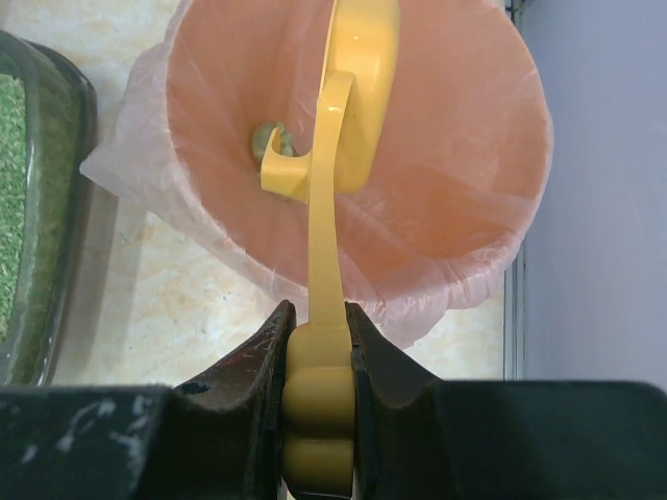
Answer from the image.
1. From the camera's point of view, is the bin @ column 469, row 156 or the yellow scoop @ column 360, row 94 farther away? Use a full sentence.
Comparing the yellow scoop @ column 360, row 94 with the bin @ column 469, row 156, the object at greater depth is the bin.
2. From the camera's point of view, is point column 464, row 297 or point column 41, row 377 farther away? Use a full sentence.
Comparing point column 41, row 377 with point column 464, row 297, the object at greater depth is point column 41, row 377.
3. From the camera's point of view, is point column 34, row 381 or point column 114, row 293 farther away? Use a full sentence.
Comparing point column 114, row 293 with point column 34, row 381, the object at greater depth is point column 114, row 293.
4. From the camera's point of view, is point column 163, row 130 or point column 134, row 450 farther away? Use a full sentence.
Comparing point column 134, row 450 with point column 163, row 130, the object at greater depth is point column 163, row 130.
